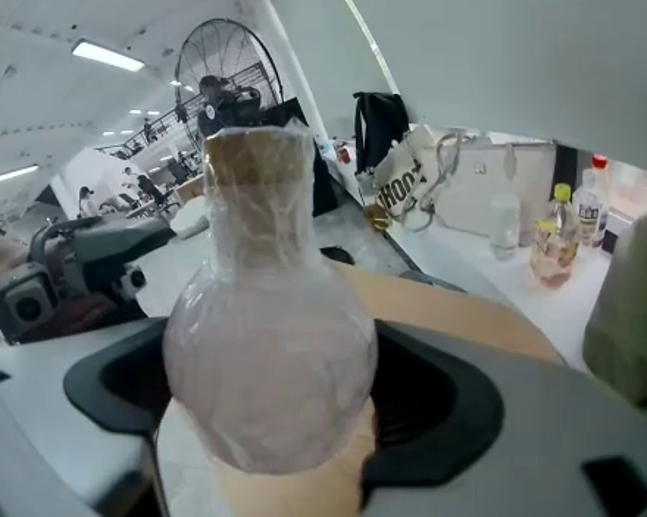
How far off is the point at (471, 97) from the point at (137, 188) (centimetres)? Roughly 567.5 centimetres
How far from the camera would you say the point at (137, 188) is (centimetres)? Roughly 371.5 centimetres
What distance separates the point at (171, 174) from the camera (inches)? Roughly 150.7 inches
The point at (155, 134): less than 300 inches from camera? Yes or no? Yes
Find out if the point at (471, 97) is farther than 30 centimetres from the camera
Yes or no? Yes
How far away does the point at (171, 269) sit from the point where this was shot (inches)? Roughly 95.7 inches
